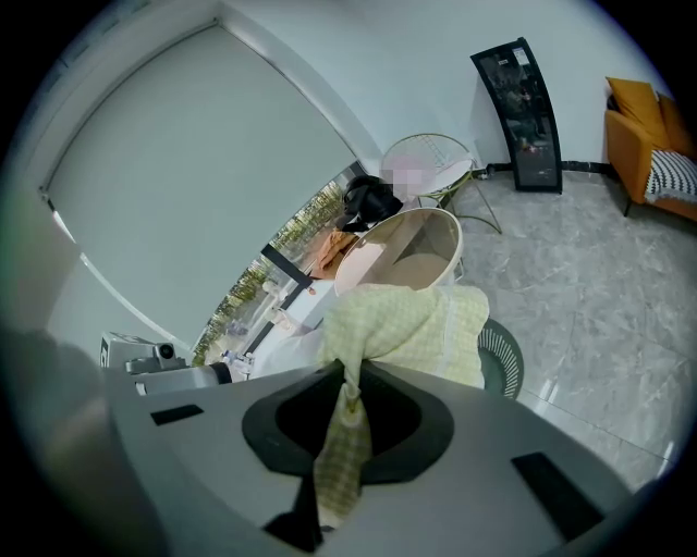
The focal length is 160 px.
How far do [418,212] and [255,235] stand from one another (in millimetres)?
906

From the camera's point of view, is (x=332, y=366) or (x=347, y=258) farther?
(x=347, y=258)

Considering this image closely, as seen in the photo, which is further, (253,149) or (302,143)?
(302,143)

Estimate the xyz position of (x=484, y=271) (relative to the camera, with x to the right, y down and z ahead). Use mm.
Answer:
(754, -47, 792)

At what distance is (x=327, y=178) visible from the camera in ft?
3.219

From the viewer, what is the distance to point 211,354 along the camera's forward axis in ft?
3.682

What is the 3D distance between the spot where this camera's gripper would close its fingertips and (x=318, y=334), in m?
0.652

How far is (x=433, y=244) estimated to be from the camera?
821 mm

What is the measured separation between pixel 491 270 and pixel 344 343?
3.400 ft

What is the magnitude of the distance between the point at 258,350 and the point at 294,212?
97.9 cm

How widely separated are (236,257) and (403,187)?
103.8cm

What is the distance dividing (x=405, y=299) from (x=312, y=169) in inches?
43.99

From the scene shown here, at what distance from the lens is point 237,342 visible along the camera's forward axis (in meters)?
1.199

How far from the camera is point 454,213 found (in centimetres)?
122.0

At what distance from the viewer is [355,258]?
95.3 cm

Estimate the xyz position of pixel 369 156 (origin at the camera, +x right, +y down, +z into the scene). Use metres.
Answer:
(0.124, -0.863, 0.986)

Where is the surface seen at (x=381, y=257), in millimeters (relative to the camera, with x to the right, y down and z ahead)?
(193, -144, 1045)

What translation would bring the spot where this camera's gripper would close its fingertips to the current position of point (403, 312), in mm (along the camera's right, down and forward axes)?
(43, -30, 3)

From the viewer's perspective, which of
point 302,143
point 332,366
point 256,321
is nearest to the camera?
point 332,366

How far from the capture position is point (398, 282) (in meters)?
0.937

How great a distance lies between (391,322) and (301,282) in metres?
1.068

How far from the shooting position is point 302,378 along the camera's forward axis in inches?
3.19

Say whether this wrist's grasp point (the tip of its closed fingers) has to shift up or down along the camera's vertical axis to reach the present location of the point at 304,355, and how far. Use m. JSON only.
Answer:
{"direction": "down", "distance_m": 0.317}

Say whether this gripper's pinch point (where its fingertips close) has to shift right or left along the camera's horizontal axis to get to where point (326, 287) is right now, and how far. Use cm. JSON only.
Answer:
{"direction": "left", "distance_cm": 14.9}

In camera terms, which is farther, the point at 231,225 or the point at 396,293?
the point at 231,225

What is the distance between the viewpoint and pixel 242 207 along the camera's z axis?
2.571 ft

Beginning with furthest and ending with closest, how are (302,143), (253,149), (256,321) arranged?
(256,321)
(302,143)
(253,149)
